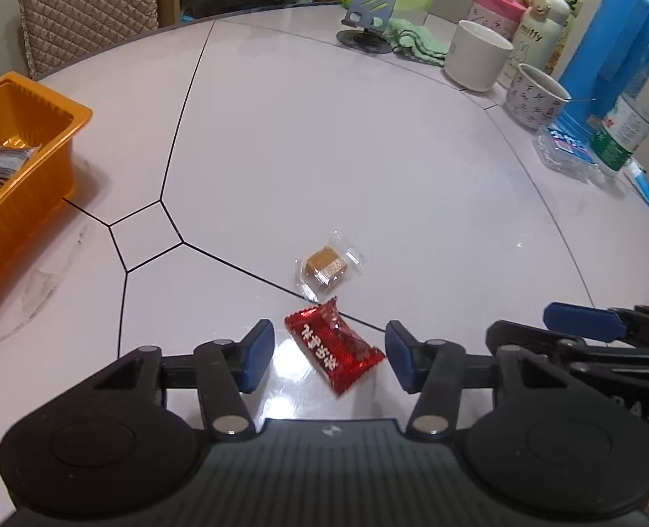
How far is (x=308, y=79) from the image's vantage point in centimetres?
34.9

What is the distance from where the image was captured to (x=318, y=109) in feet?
1.046

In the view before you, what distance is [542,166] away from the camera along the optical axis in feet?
1.138

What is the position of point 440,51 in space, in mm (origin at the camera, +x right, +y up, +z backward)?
(175, 319, -423)

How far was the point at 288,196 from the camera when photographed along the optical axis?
25.5 cm

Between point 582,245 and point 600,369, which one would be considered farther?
point 582,245

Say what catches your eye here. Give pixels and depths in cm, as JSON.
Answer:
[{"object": "red snack packet", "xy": [335, 349], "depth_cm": 18.5}]

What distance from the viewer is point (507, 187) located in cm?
30.8

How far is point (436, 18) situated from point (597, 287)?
67.6 centimetres

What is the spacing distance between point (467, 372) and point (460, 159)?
0.282 m

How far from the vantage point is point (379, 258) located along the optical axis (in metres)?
0.239

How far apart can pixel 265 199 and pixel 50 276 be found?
6.88 inches

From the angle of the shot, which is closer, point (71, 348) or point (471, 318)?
point (71, 348)

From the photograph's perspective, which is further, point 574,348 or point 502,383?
point 574,348

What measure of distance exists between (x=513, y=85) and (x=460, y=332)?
0.362 meters

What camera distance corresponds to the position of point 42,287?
0.591 ft

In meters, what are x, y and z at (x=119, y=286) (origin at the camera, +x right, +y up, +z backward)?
(-0.134, -0.017, -0.195)

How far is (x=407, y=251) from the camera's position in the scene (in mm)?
246
